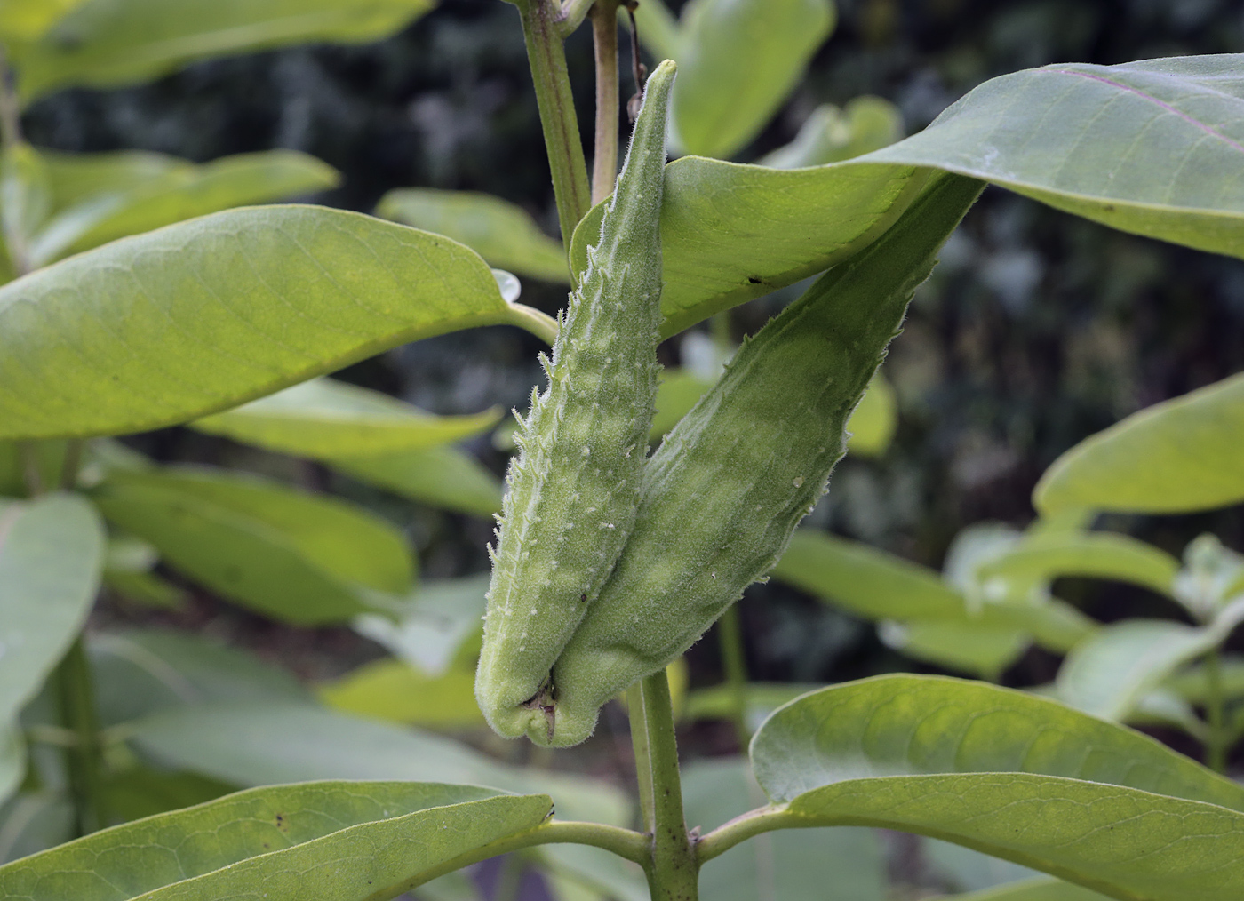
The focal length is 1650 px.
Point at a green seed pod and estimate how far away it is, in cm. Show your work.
Pixel: (580, 446)
Edges: (506, 735), (669, 62)
Span in the image = √((669 − 506)² + (735 − 62)²) = 692 px
Actual span ≈ 10.0 cm
Depth = focal length × actual span / span in the image = 1650 × 10.0 / 692 = 23.8 cm
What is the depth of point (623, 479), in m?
0.24
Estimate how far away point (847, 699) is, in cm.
27.4
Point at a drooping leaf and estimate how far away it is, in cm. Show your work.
Pixel: (265, 541)
Edges: (96, 491), (410, 586)
Span in the image = √((410 − 96)² + (586 − 491)²) = 328 px
Actual span ≈ 7.7 cm
Depth = focal length × actual span / span in the image = 1650 × 7.7 / 328 = 38.7 cm
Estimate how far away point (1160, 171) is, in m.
0.22
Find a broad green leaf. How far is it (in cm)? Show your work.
Pixel: (914, 591)
Edges: (777, 562), (1088, 633)
Span in the image = √((1088 − 777)² + (633 − 562)²) = 319 px
Actual span ≈ 7.9 cm
Depth = focal length × actual span / span in the image = 1650 × 7.9 / 319 = 40.9 cm
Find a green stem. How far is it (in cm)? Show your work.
Pixel: (84, 739)
Edges: (75, 640), (90, 832)
Span in the image = √((90 − 75)² + (832 − 640)²) = 193 px
Actual span ≈ 4.3 cm
Depth = focal length × actual span / span in the image = 1650 × 4.3 / 193 = 36.8 cm
